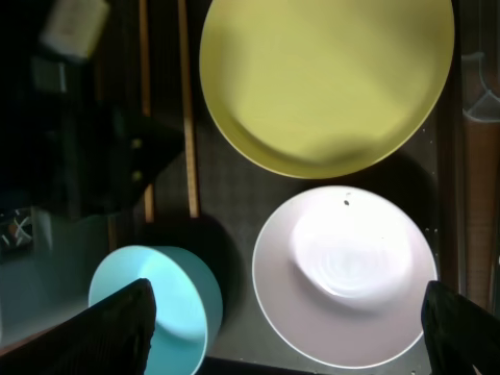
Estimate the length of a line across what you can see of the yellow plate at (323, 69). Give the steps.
Physical size ≈ 17.6 cm
Edge pixels: (203, 89), (441, 89)
Size in pixels = 441 - 203 = 238 px
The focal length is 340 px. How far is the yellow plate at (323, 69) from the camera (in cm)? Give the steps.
Depth = focal length * physical size / size in pixels = 340 * 17.6 / 238 = 25.1 cm
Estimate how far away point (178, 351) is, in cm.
30.5
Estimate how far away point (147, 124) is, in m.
0.22
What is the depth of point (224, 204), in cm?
29.4
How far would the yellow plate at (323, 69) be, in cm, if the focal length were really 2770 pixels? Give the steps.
Depth = focal length * physical size / size in pixels = 2770 * 17.6 / 238 = 204.8 cm
